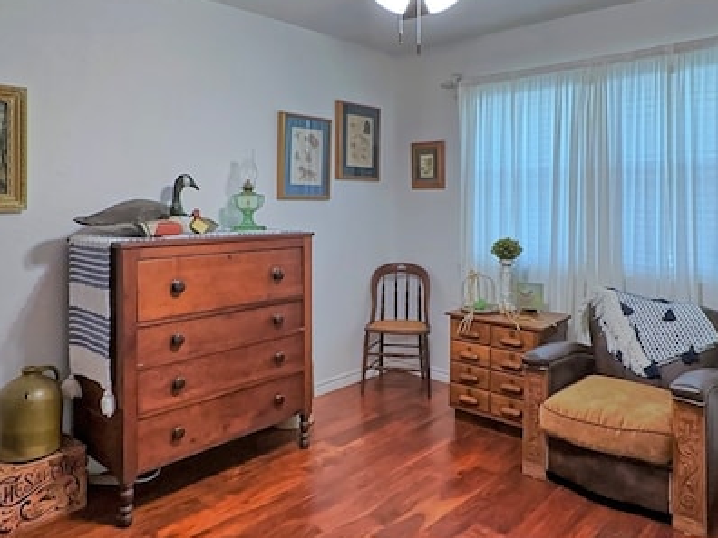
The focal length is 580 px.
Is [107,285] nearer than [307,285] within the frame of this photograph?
Yes

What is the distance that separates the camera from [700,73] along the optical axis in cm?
303

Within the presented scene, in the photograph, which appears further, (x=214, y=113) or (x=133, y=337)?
(x=214, y=113)

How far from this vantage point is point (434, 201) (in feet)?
14.4

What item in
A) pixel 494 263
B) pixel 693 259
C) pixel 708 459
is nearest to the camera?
pixel 708 459

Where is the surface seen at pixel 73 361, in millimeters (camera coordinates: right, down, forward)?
(-1308, 414, 2709)

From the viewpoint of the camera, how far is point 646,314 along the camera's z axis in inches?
121

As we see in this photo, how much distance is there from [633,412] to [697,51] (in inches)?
75.0

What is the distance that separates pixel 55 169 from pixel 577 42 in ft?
10.0

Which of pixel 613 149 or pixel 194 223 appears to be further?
pixel 613 149

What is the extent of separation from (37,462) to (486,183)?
9.89 feet

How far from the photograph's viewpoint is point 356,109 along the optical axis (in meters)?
4.17

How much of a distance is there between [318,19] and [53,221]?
197 centimetres

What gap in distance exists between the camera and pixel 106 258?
96.0 inches

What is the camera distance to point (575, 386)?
2969mm

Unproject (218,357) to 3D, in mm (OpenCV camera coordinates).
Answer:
(-663, 408, 2801)

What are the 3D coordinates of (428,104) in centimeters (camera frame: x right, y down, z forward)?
(53, -126, 435)

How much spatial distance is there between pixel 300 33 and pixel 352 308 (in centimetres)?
197

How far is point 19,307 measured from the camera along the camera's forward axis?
2616mm

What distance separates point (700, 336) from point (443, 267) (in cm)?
183

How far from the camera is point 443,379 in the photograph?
4461mm

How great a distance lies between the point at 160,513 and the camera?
262cm

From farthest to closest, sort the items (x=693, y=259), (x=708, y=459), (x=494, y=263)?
(x=494, y=263), (x=693, y=259), (x=708, y=459)
